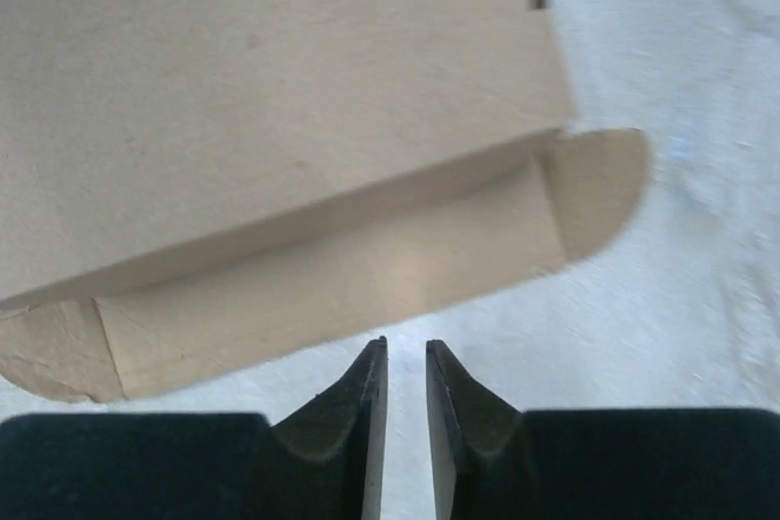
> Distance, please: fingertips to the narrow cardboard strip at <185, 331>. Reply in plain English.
The Euclidean distance from the gripper fingertips to the narrow cardboard strip at <185, 331> is 10.1 cm.
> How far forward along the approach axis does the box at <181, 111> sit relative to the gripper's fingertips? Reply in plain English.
Along the gripper's pointing direction, the box at <181, 111> lies ahead of the fingertips by 4.0 cm.
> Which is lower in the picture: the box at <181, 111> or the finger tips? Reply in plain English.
In the picture, the finger tips appear lower than the box at <181, 111>.
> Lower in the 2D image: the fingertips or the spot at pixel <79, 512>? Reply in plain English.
In the 2D image, the spot at pixel <79, 512> appears lower than the fingertips.
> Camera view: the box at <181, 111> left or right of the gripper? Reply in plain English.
Horizontally, the box at <181, 111> is offset from the gripper to the left.
